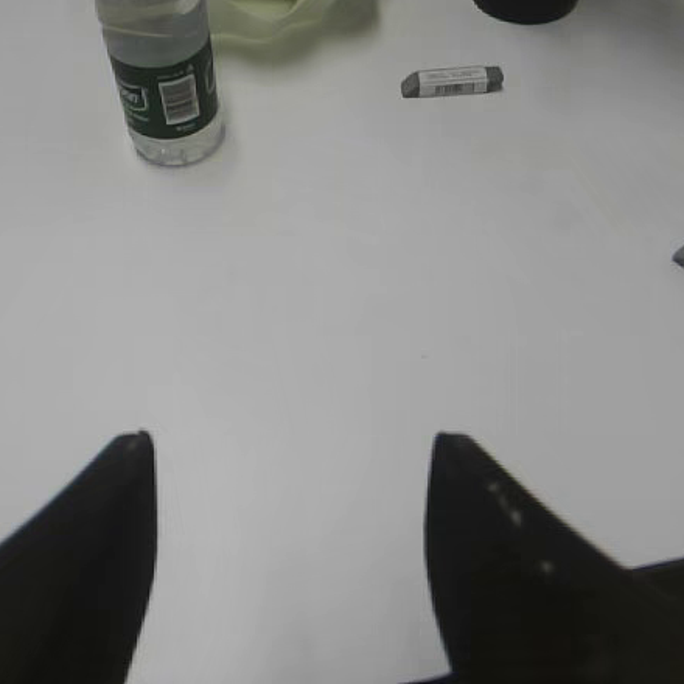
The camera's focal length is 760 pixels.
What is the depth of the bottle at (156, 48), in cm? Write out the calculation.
Physical size ≈ 5.6 cm
Edge pixels: (109, 55), (209, 41)
Size in the image = √((209 − 109)² + (55 − 41)²) = 101 px
Depth = focal length × physical size / size in the image = 760 × 5.6 / 101 = 42.1 cm
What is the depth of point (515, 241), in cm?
43.5
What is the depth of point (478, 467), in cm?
10.4
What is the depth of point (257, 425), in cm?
37.5
